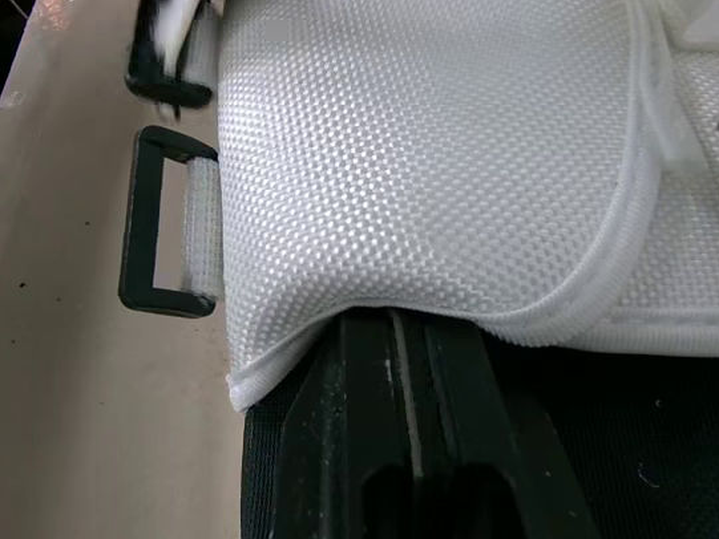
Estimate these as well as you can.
Give me the depth of the spot at pixel (625, 436).
Answer:
~8.9 centimetres
how far away is the spot at pixel (279, 359) from the camera in this shot
Answer:
~7.7 centimetres
Is the spot at pixel (102, 211) less than 30 centimetres from the camera? Yes or no?
Answer:
yes
